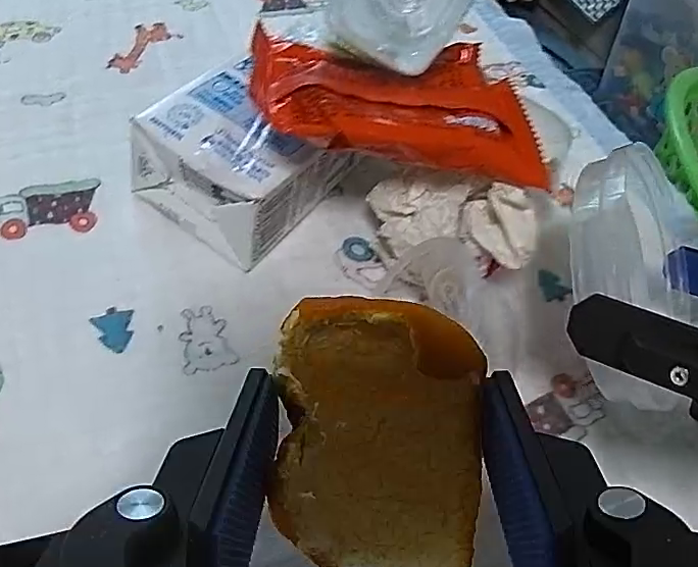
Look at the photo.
farthest of pixel (100, 496) and pixel (355, 164): pixel (355, 164)
camera range to pixel (294, 333) (millimetres): 124
pixel (343, 497) z distance from camera (millimetres): 110
farther object (pixel (445, 338) | pixel (163, 261)): pixel (163, 261)
estimated depth of pixel (355, 495) (millimetres): 110
pixel (343, 497) → pixel (355, 495) length (millimetres): 2
range pixel (100, 496) to pixel (294, 333) (millimetres): 106
